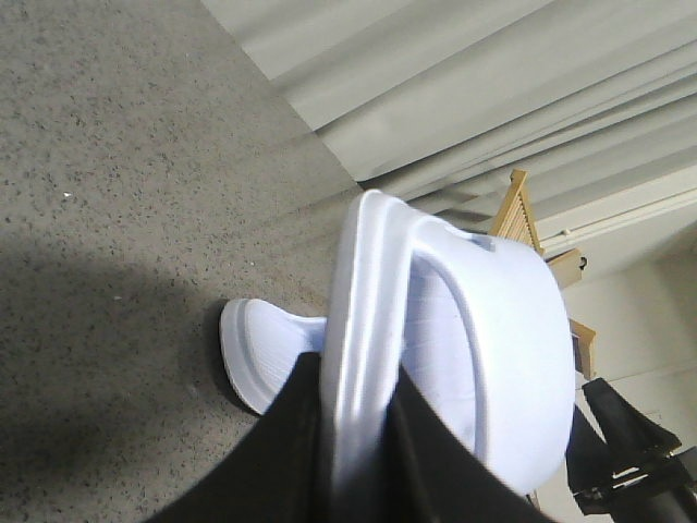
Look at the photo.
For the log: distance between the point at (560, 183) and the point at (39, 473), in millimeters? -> About 1118 mm.
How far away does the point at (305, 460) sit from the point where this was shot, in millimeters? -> Approximately 77 mm.
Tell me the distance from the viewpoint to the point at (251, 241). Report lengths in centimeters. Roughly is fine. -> 48 cm.
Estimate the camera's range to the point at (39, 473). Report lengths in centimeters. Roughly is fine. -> Maybe 23 cm.
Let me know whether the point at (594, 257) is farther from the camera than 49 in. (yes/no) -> yes
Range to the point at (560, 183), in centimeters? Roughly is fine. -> Roughly 116 cm.
